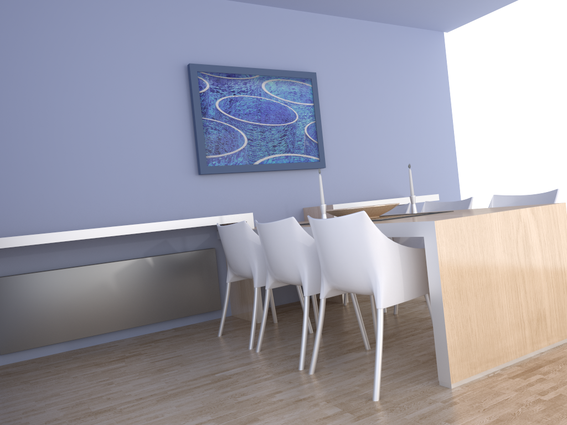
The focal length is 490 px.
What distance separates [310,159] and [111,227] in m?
1.99

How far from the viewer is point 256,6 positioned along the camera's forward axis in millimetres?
4398

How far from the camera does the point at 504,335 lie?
7.49ft

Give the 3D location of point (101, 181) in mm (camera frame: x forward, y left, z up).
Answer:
(3641, 1349, 228)

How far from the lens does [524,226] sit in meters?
2.40

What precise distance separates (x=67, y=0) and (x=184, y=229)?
189 cm

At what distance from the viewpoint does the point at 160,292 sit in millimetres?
3743

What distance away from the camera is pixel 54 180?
3476 millimetres

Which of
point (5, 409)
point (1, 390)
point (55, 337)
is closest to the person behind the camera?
point (5, 409)

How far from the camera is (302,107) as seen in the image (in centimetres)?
452

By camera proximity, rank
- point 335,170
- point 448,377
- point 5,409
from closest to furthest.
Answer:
point 448,377 → point 5,409 → point 335,170

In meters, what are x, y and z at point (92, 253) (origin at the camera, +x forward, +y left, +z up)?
(3.58, 1.39, -0.30)

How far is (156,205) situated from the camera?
12.6 ft

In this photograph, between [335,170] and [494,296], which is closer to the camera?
[494,296]

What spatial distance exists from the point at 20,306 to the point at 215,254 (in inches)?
56.4

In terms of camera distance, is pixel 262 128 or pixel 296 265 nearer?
pixel 296 265

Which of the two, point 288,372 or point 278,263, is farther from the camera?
point 278,263

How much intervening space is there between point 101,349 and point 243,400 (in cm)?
163

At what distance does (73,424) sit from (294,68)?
3478mm

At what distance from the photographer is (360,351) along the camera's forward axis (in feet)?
9.00

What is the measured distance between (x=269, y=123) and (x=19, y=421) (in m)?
2.94

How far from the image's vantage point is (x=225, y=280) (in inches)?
162

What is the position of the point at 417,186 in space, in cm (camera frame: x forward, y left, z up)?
(532, -145, 28)
